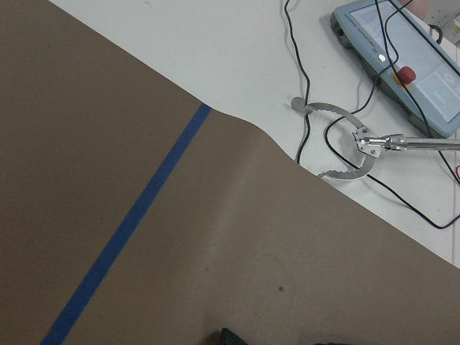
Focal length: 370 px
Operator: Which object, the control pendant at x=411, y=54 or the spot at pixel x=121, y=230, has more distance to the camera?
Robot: the control pendant at x=411, y=54
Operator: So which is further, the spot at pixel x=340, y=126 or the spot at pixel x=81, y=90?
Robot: the spot at pixel x=340, y=126
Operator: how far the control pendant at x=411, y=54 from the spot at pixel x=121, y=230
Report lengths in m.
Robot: 0.660 metres
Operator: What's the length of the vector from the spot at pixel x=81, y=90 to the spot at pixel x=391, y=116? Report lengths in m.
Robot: 0.520 metres
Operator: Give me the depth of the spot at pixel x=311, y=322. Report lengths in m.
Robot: 0.272 metres
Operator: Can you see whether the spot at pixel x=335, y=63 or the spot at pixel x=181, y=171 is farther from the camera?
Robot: the spot at pixel x=335, y=63
